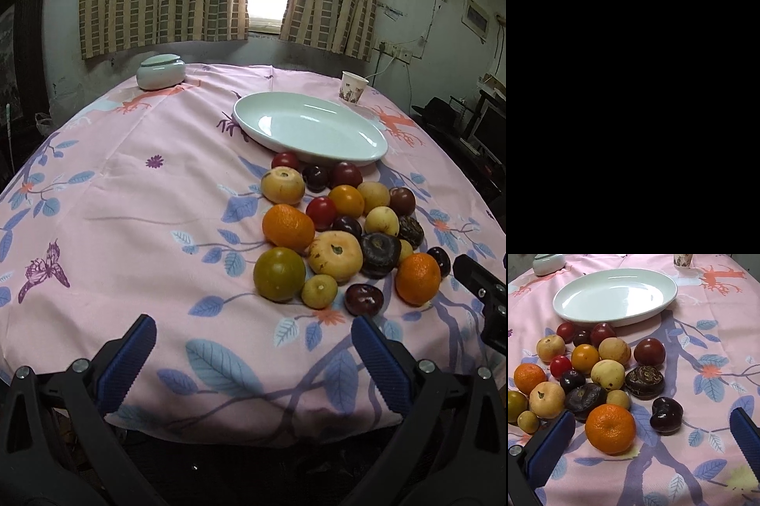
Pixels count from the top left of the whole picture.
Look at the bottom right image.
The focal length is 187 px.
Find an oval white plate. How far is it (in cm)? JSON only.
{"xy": [614, 296], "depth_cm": 38.3}
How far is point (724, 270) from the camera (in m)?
0.507
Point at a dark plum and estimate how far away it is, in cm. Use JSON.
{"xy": [666, 415], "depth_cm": 16.8}
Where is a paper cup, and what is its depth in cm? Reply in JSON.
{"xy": [684, 254], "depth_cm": 49.8}
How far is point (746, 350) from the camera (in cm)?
25.7
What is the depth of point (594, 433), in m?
0.143
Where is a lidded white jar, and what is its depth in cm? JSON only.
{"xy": [548, 262], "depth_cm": 54.4}
